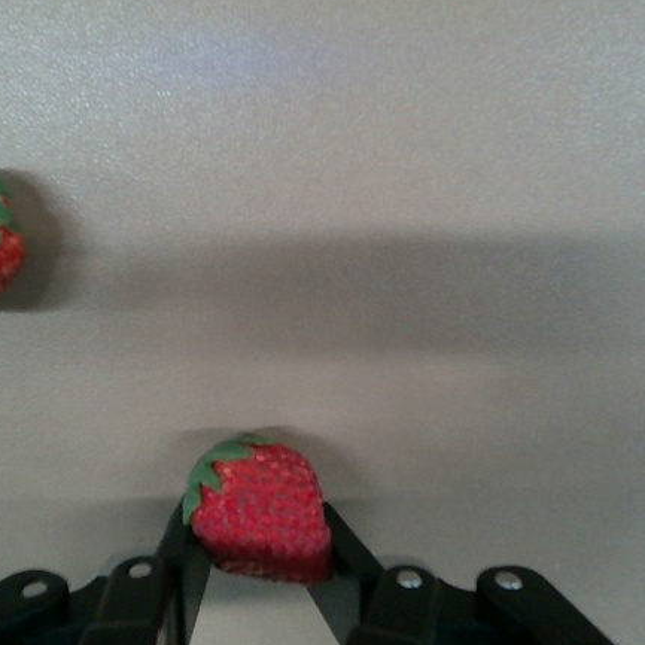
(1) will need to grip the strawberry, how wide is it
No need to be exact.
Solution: about 3 centimeters
